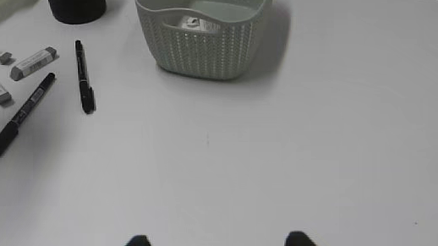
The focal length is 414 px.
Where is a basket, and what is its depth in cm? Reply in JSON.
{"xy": [206, 36], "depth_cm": 45.9}
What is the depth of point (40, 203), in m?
0.400
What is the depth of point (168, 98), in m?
0.494
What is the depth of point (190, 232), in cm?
38.0
